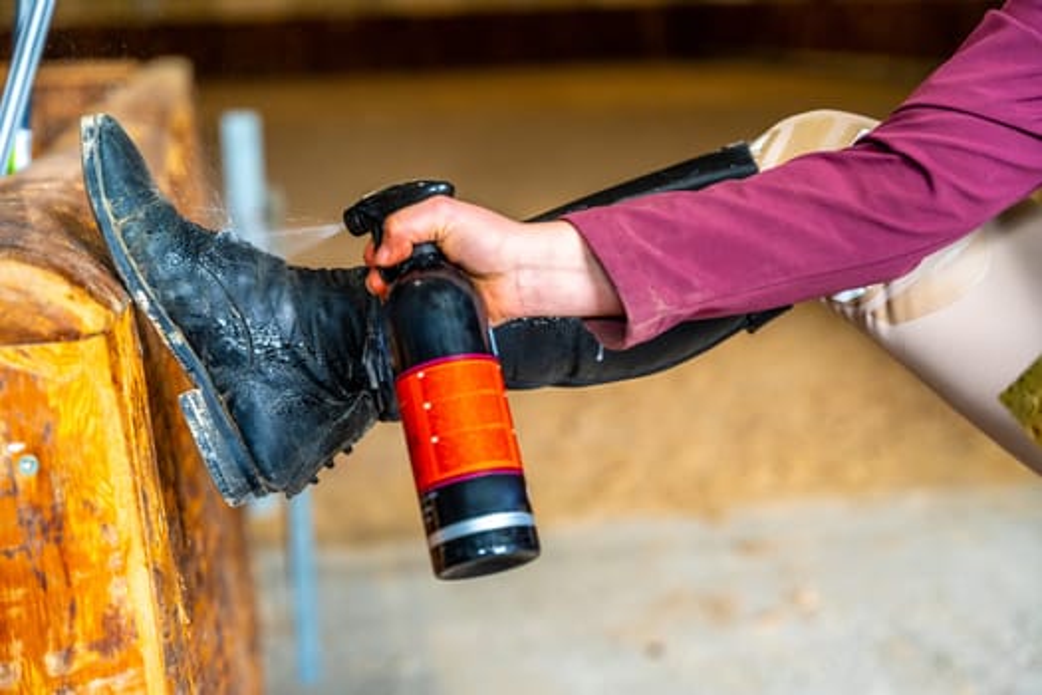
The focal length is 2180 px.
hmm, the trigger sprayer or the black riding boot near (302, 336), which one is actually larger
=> The black riding boot.
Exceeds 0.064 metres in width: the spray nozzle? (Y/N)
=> N.
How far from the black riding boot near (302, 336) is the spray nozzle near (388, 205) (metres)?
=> 0.15 metres.
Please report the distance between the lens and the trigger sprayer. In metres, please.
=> 1.30 metres.
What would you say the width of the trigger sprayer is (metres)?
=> 0.06 metres.
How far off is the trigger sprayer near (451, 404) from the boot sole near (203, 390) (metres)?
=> 0.22 metres.
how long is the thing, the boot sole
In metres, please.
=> 0.27 metres.
